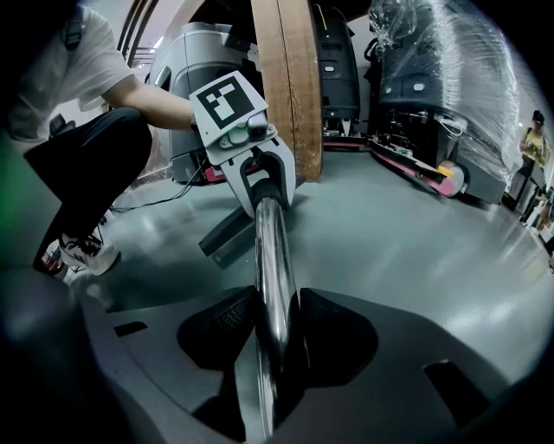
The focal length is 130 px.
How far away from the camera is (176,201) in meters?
0.44

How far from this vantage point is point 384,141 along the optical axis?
20.20 inches

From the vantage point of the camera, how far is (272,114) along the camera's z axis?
30.4 centimetres

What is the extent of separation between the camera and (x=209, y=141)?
12.7 centimetres

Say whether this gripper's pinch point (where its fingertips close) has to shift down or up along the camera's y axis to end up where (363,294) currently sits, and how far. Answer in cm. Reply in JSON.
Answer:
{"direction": "down", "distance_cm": 4.2}

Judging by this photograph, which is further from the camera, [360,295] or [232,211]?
[232,211]

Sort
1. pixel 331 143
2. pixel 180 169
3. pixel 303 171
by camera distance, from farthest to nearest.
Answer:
1. pixel 331 143
2. pixel 180 169
3. pixel 303 171

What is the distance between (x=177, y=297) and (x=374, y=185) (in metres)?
0.58

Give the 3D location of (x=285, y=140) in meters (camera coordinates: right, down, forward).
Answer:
(0.019, -0.244, 0.344)

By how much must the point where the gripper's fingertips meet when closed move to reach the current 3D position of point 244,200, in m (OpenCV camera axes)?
(-0.040, -0.084, 0.067)

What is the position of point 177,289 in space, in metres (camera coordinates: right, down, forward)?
(-0.169, 0.109, 0.171)

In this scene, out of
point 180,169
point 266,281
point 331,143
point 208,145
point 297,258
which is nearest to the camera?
point 266,281

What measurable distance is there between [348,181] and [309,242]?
0.31m

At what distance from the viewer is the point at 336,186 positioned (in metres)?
0.38

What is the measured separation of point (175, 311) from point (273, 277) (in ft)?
0.22

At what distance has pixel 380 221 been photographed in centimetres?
24.3

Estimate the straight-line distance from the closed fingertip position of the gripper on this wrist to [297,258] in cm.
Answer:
10.3

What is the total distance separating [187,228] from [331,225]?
34.4 centimetres

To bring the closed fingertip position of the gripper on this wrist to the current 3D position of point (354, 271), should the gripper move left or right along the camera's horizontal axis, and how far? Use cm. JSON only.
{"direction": "right", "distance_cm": 11.9}

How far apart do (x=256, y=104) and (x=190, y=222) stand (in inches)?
12.54

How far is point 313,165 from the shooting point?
0.37 m

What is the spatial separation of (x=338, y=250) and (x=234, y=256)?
0.584ft

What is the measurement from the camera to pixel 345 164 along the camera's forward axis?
54.9 cm

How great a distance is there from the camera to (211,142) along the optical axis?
0.13 metres

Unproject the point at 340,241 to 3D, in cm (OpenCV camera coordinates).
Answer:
(11.0, 3.2, 21.8)

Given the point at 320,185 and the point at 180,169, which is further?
the point at 180,169

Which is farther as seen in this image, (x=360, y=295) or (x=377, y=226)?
(x=377, y=226)
